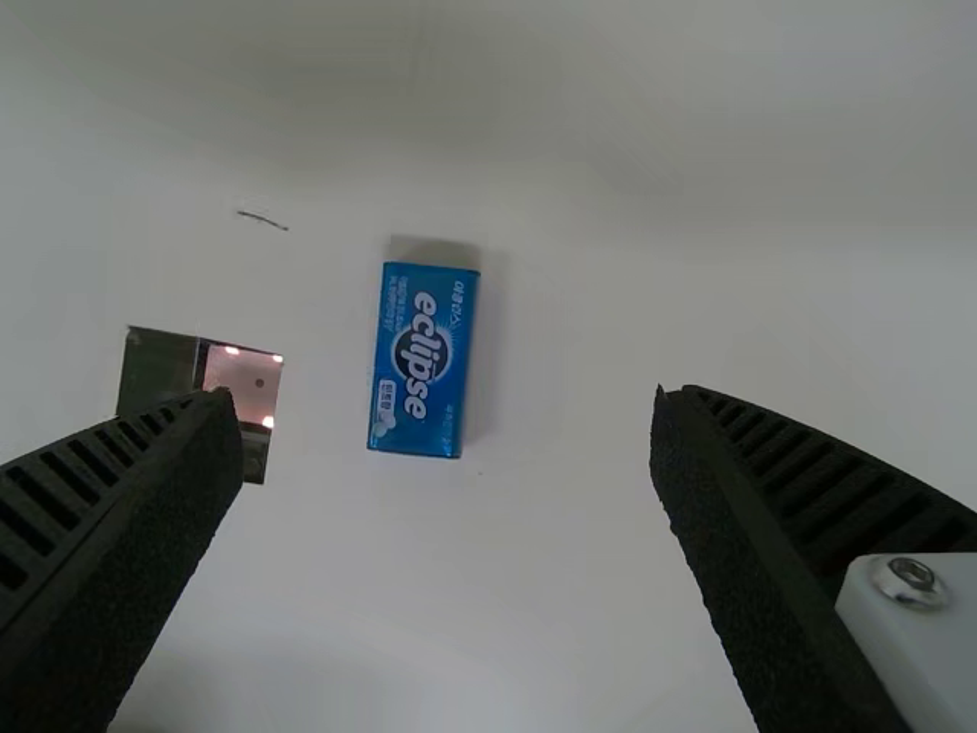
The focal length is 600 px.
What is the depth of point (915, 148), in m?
0.253
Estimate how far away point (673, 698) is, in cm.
27.2
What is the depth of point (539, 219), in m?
0.256
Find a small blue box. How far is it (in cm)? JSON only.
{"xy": [425, 301], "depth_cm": 23.8}
